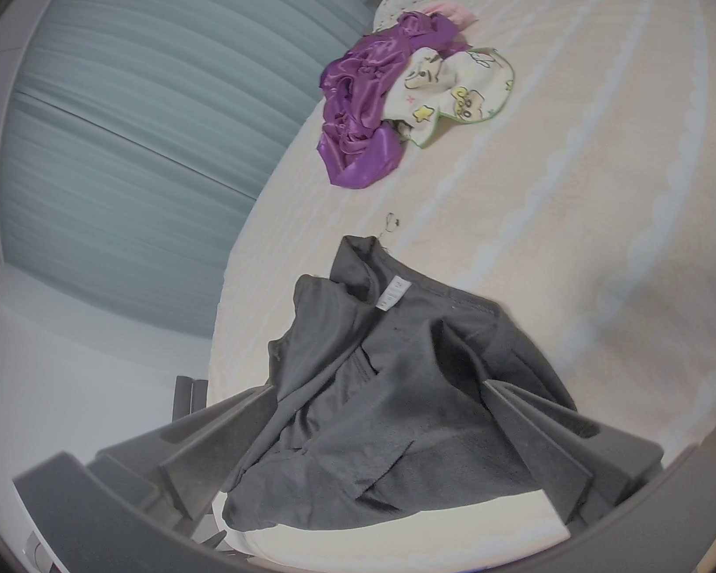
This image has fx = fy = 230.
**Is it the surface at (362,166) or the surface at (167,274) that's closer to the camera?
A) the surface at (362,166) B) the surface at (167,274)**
A)

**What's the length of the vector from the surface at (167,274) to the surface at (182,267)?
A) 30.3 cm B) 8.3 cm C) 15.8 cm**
C)

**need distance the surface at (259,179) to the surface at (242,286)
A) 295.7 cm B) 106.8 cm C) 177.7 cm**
B)

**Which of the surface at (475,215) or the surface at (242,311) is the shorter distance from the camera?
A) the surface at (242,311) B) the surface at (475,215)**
B)

